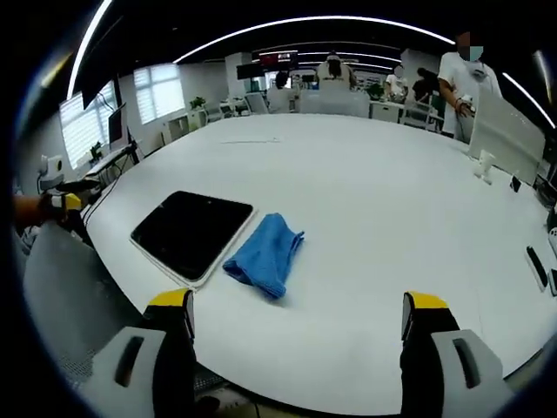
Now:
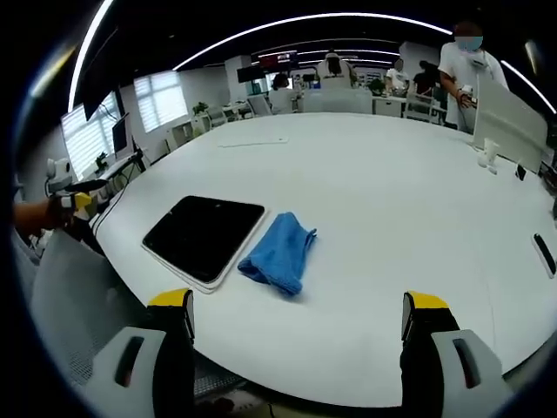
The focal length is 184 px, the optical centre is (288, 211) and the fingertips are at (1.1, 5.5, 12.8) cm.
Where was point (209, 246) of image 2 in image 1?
[196, 243]
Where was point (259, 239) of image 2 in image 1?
[246, 239]
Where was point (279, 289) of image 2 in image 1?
[263, 292]
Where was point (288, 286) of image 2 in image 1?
[271, 289]
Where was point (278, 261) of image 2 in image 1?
[262, 263]
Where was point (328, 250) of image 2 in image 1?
[316, 253]
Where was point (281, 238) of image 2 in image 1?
[267, 240]
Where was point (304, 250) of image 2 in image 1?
[290, 253]
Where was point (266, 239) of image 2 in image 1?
[252, 240]
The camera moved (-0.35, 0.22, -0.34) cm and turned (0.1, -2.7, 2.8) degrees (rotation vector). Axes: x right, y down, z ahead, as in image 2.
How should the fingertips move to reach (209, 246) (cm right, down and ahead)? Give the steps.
Same point in image 1: (196, 243)
Lens distortion: small
With the camera's turn undone = (196, 243) rotated by (-0.1, 2.7, -2.8) degrees = (208, 247)
Disparity in x = 208 - 209 = -1 px, too small to triangulate
Depth ≈ 24.9 cm
Right of the camera ≈ -11.6 cm
Down from the camera ≈ 5.0 cm
Offset = (right, down, depth) - fingertips = (-11.6, 5.0, 24.9) - (1.1, 5.5, 12.8) = (-12.7, -0.5, 12.1) cm
Between the fingers? no
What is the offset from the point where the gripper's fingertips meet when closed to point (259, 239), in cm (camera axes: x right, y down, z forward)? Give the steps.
Same point in image 1: (246, 239)
Lens distortion: small
With the camera's turn undone = (246, 239) rotated by (-0.1, 2.7, -2.8) degrees = (256, 241)
Disparity in x = 256 - 259 = -3 px, too small to triangulate
Depth ≈ 25.2 cm
Right of the camera = (x - centre x) · depth / focal length = (259 - 288) · 25.2 / 184 = -4.0 cm
Down from the camera = (y - centre y) · depth / focal length = (239 - 211) · 25.2 / 184 = 3.8 cm
Offset = (right, down, depth) - fingertips = (-4.0, 3.8, 25.2) - (1.1, 5.5, 12.8) = (-5.1, -1.7, 12.4) cm
Between the fingers? no
